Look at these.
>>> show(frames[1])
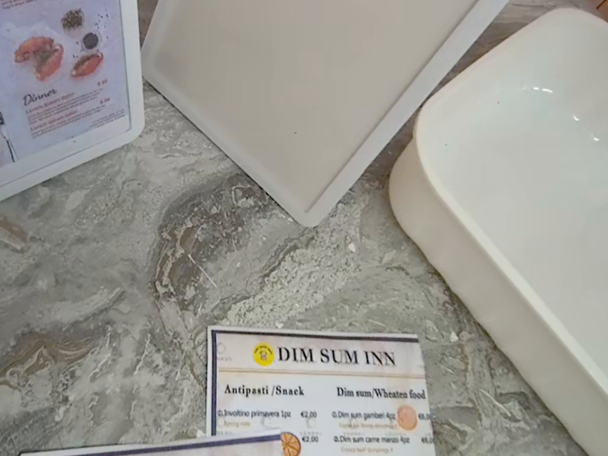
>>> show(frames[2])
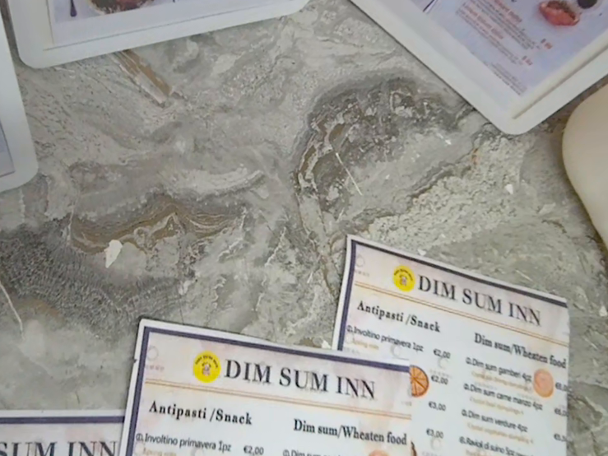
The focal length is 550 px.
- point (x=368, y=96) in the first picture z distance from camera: 12 inches
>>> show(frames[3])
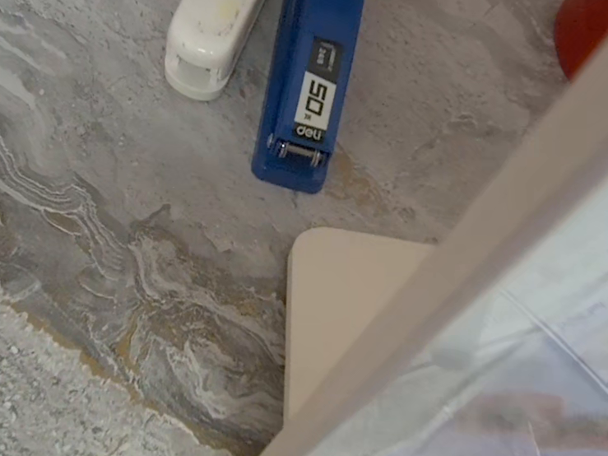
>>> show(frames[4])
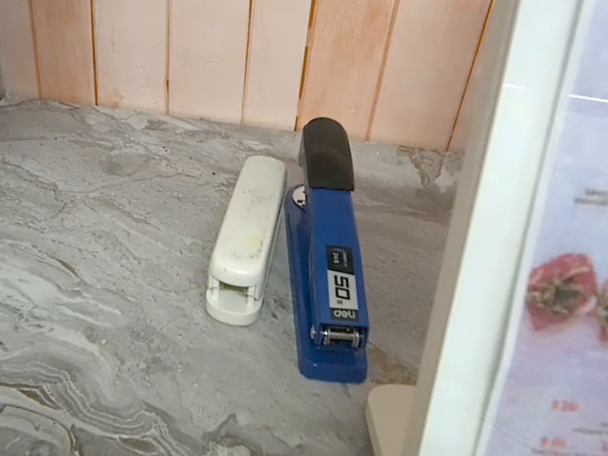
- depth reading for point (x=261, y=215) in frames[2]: 11 inches
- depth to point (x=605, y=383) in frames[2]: 14 inches
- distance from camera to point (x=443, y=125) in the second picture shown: 13 inches
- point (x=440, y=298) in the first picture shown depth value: 15 inches
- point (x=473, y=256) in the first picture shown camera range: 14 inches
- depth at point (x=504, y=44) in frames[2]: 12 inches
